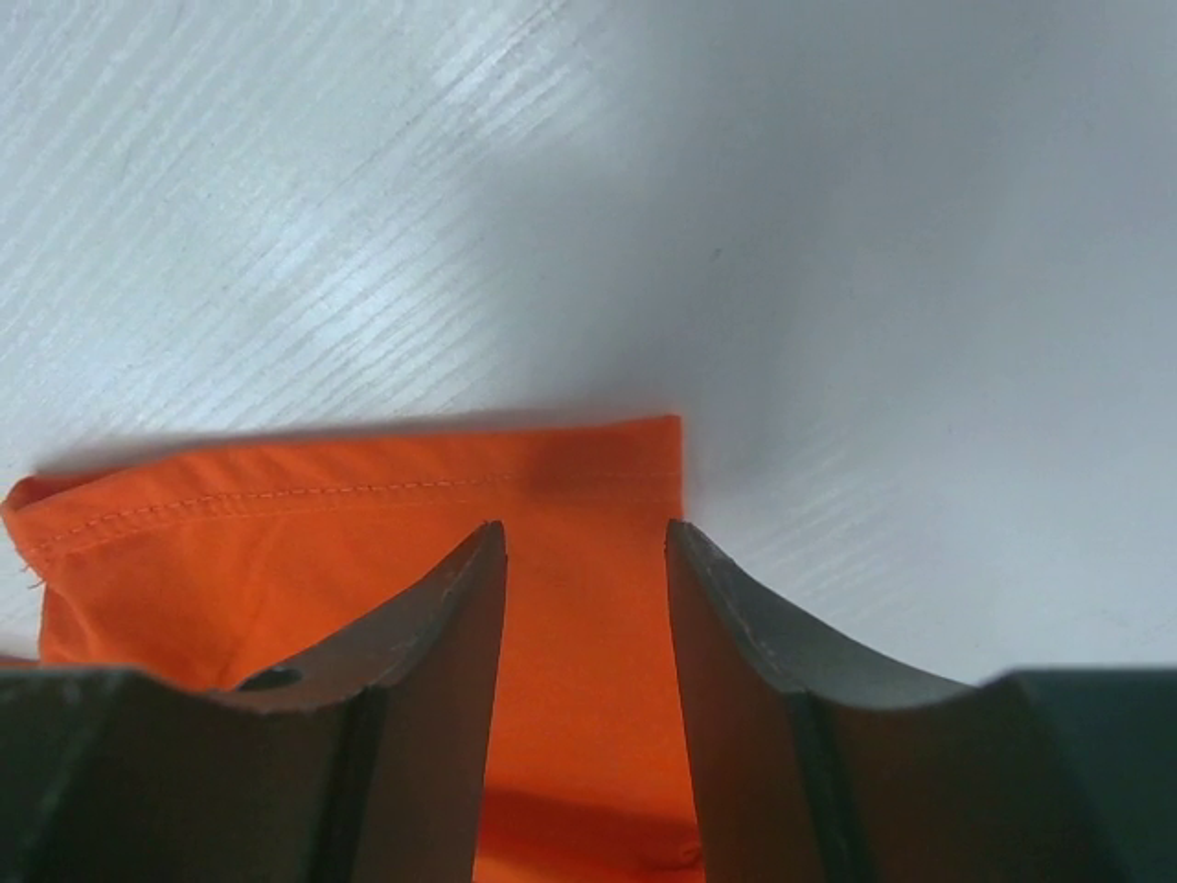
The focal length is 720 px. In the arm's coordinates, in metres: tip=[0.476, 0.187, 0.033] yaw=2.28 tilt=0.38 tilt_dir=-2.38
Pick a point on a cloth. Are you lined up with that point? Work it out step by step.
Cloth: pixel (194, 569)
Going straight down, the gripper lands at: (585, 510)
Gap right in the image ≈ -0.093 m
Gap up in the image ≈ -0.019 m
Image right, in the arm's axes = (cos(yaw), sin(yaw)) = (cos(2.28), sin(2.28)) = (-0.651, 0.759)
Image up, in the arm's axes = (-sin(yaw), cos(yaw)) = (-0.759, -0.651)
Move = gap right * image right + gap up * image up = -0.093 * (-0.651, 0.759) + (-0.019) * (-0.759, -0.651) = (0.075, -0.058) m
Goal = tip + move = (0.476, 0.187) + (0.075, -0.058) = (0.551, 0.129) m
Distance to move = sqrt(0.075^2 + (-0.058)^2) = 0.095 m
Lined up (within 0.02 m)? 0.095 >= 0.02, so no
